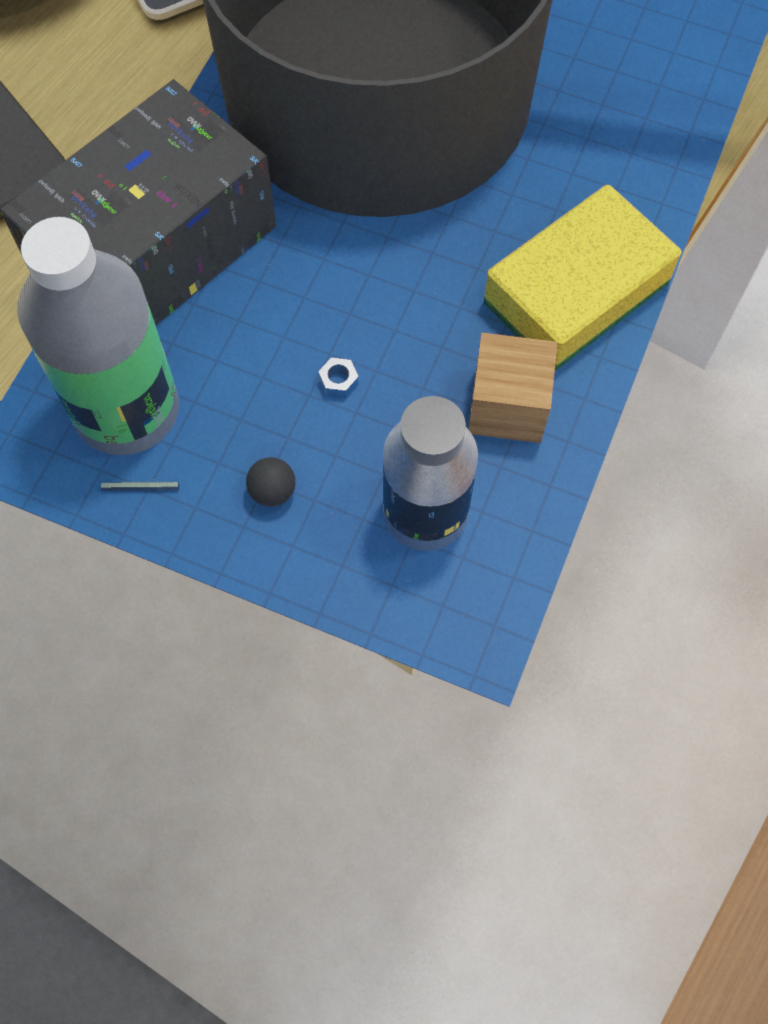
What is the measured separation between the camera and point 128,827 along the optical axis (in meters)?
1.39

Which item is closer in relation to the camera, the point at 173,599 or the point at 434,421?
the point at 434,421

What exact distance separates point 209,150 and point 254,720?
90.9 cm

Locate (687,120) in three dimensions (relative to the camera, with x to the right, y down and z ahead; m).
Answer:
(0.190, -0.246, 0.747)

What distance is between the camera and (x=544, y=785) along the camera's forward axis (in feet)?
4.63

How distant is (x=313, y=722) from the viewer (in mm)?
1441

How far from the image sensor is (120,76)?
76.2cm

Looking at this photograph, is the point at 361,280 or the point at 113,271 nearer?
the point at 113,271

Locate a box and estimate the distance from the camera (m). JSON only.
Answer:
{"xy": [160, 196], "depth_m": 0.644}

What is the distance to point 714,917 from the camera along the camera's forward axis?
135.6cm

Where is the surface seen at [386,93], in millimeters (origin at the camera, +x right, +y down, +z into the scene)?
(1, -217, 617)

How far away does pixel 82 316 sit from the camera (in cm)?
54.7

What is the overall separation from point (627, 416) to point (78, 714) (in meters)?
0.81

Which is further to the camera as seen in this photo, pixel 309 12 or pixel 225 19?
pixel 309 12

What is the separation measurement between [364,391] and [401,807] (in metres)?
0.84

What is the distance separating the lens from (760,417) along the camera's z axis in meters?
1.60

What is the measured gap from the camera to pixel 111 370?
1.891 ft

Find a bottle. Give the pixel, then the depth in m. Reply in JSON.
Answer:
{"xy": [428, 474], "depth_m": 0.561}

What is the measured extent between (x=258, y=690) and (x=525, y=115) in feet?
2.95
